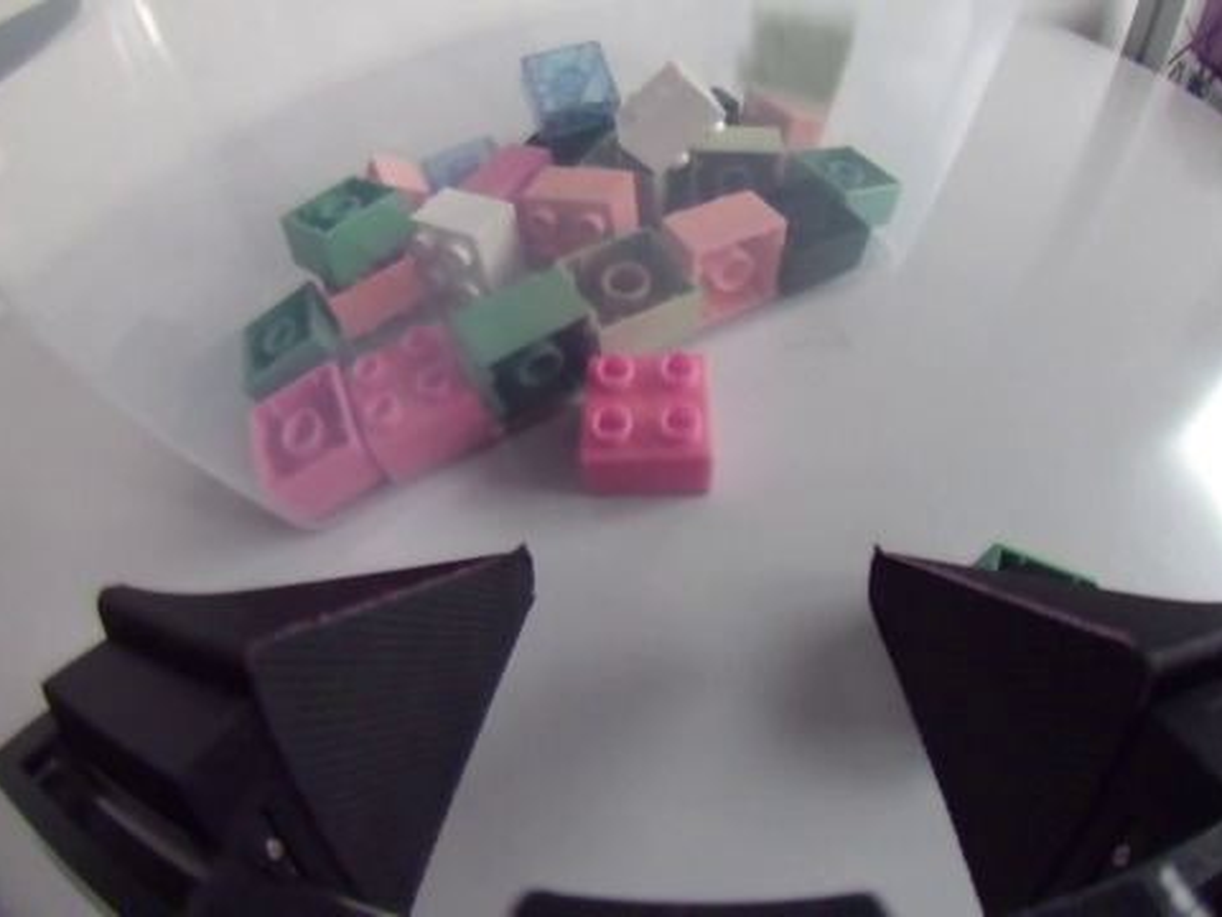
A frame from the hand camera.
1. check: width of the pink brick < 3 inches? (Y/N)
Y
2. Depth of the pink brick from the viewer (inches)? Reply in plain English.
From where the picture was taken, the pink brick is about 5.4 inches away.
